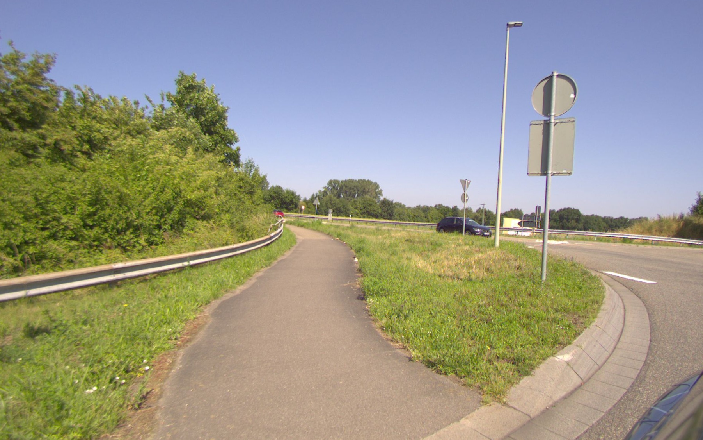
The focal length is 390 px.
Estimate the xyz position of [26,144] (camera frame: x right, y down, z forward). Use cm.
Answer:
(-1000, -224, 1191)

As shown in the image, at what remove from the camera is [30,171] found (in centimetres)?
1011

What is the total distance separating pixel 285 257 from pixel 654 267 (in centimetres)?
1098

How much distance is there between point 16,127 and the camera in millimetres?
11101

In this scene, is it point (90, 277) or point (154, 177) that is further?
point (154, 177)

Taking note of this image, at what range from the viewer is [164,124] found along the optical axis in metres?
21.1

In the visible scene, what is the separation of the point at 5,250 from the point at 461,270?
9748 millimetres

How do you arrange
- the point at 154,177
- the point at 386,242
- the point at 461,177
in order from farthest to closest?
the point at 461,177
the point at 386,242
the point at 154,177

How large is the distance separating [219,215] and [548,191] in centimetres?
1086

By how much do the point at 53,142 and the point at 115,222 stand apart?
493 centimetres

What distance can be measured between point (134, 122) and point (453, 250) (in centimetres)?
1574

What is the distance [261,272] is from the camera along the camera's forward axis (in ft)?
31.2

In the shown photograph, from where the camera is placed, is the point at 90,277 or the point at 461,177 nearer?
the point at 90,277

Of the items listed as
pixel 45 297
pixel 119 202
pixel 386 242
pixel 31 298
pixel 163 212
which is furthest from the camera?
pixel 386 242

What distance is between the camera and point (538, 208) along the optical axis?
2697 centimetres

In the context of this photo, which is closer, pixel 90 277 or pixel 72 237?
pixel 90 277

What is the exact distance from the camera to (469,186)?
2311cm

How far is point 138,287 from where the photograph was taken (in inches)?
283

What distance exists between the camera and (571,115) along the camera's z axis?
6.82 m

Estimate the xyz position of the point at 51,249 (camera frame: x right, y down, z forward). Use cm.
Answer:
(-563, 53, 728)

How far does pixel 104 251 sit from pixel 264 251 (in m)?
4.64

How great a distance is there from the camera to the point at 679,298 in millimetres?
6914

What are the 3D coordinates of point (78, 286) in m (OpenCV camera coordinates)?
(-4.52, 1.05, 6.42)
